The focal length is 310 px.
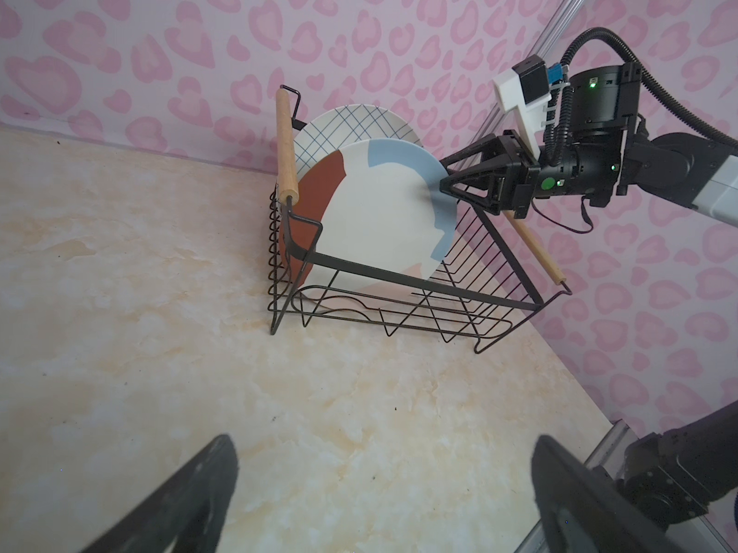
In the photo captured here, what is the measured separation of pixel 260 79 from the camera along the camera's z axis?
569 mm

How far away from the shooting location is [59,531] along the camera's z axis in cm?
23.2

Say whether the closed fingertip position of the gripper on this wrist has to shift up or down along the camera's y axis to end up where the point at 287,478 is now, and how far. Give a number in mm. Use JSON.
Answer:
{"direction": "down", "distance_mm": 139}

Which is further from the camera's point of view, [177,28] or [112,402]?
[177,28]

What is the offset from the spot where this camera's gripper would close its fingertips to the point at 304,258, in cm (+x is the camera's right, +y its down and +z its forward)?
(-6.8, -6.8, 22.7)

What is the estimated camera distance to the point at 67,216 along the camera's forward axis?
1.296ft

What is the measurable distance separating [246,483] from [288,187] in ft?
0.866

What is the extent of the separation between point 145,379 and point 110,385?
2.7 centimetres

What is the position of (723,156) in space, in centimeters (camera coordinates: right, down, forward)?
(33.0, -10.4, 27.6)

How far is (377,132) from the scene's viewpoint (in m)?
0.463

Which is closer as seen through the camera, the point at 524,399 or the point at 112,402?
the point at 112,402

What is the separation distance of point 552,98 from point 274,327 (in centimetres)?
40.0

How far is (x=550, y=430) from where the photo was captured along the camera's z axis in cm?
54.1

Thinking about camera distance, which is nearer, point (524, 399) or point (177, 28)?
point (177, 28)

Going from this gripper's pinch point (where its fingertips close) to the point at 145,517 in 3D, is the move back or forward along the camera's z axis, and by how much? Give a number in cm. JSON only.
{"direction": "back", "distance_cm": 2.8}

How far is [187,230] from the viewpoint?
0.466m

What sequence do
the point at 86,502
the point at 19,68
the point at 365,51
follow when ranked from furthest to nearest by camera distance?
the point at 365,51, the point at 19,68, the point at 86,502

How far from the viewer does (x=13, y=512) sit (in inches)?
9.01

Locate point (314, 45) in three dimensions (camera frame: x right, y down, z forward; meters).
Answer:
(-0.098, -0.395, 0.570)

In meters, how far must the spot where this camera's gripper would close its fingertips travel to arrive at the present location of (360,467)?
0.300

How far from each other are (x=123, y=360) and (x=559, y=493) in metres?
0.383

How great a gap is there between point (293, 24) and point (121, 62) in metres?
0.267

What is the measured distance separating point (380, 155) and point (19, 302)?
0.391m

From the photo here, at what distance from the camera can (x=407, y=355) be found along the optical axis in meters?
0.497

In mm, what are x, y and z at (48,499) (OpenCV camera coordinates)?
(-239, 156, 240)

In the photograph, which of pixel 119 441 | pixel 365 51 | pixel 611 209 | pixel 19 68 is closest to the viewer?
pixel 119 441

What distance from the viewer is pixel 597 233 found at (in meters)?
0.711
